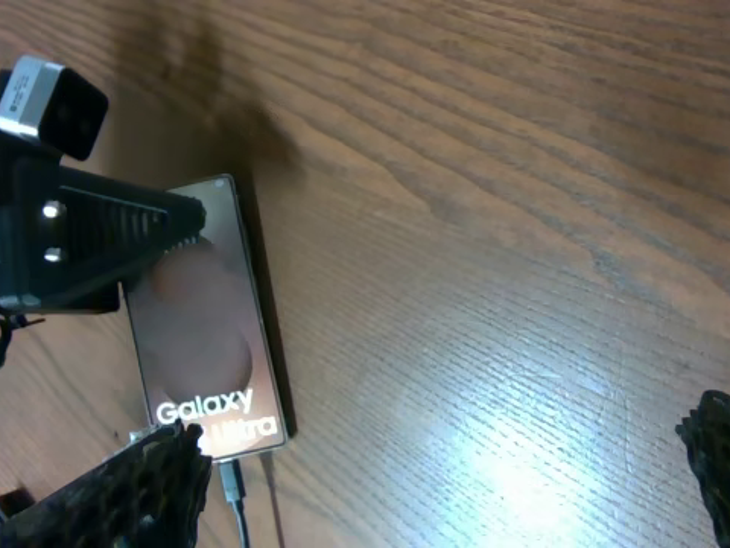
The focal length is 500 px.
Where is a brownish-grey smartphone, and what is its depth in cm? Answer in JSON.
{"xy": [192, 299], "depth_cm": 28.5}
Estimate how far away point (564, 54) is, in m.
0.21
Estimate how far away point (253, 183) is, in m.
0.29
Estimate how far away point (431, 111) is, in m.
0.24
